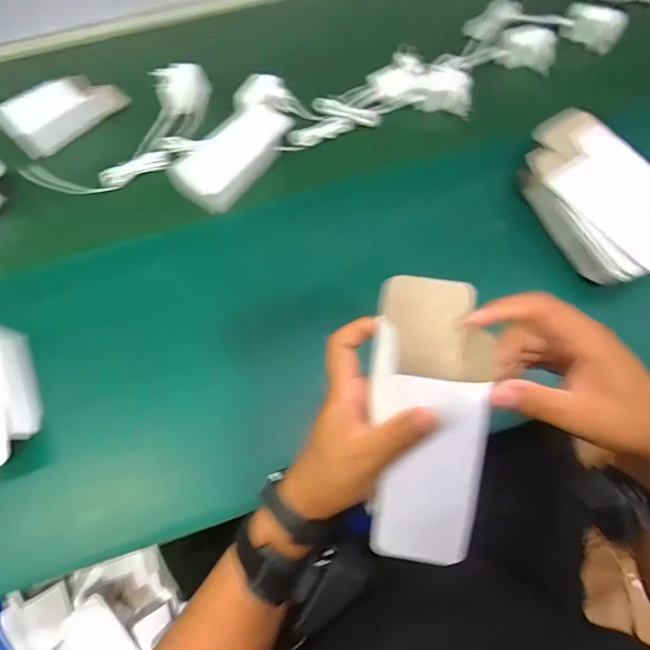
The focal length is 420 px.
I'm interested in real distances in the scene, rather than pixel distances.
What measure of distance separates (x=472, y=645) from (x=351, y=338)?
275 mm

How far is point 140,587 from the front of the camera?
30.61 inches

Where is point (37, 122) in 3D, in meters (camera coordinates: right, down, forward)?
(-0.379, -0.267, 0.552)

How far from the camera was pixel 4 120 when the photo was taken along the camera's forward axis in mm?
541

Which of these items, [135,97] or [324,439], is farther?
[135,97]

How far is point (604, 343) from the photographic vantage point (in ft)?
0.874

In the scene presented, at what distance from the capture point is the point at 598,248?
442mm

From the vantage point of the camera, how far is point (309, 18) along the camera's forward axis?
60.1 cm

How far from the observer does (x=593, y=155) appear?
50.3 cm

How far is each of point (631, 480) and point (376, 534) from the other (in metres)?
0.194

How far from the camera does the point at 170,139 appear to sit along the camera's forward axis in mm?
560

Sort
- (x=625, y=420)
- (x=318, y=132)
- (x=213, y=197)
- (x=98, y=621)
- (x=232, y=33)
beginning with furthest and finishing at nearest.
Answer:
(x=98, y=621)
(x=232, y=33)
(x=318, y=132)
(x=213, y=197)
(x=625, y=420)

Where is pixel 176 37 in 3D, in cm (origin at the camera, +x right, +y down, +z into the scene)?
(-22.9, -44.5, 64.6)

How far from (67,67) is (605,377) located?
2.612ft

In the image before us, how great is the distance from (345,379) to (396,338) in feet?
0.160

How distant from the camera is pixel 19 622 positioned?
721 mm

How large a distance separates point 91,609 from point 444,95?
3.220 ft

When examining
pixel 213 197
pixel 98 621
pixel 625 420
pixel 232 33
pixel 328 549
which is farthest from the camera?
pixel 98 621

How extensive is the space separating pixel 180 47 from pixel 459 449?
0.712 metres

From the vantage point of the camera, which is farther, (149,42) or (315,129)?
(149,42)

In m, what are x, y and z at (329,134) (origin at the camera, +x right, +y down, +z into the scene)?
(0.006, -0.258, 0.565)

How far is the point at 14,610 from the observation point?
0.717m

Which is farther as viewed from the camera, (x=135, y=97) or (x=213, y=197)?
(x=135, y=97)
